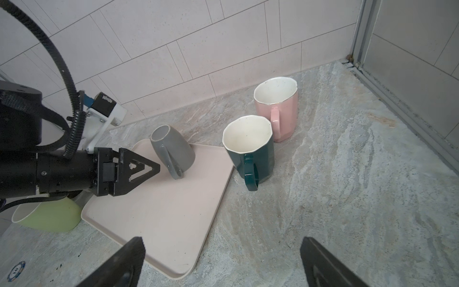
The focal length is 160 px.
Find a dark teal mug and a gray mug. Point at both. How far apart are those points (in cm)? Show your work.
Dark teal mug: pixel (247, 134), depth ≈ 31.2 cm
Gray mug: pixel (174, 151), depth ≈ 37.7 cm
Gap in the image plane ≈ 16.3 cm
Depth gap = 37.7 − 31.2 = 6.5 cm
Straight-line distance = √(gap in the image plane² + depth gap²) = √(16.3² + 6.5²) = 17.5 cm
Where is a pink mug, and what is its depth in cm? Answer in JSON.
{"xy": [276, 93], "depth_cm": 35.2}
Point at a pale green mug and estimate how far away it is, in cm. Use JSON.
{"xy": [56, 216], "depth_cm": 38.8}
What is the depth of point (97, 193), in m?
0.25
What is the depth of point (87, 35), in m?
0.50
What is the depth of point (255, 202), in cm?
31.0
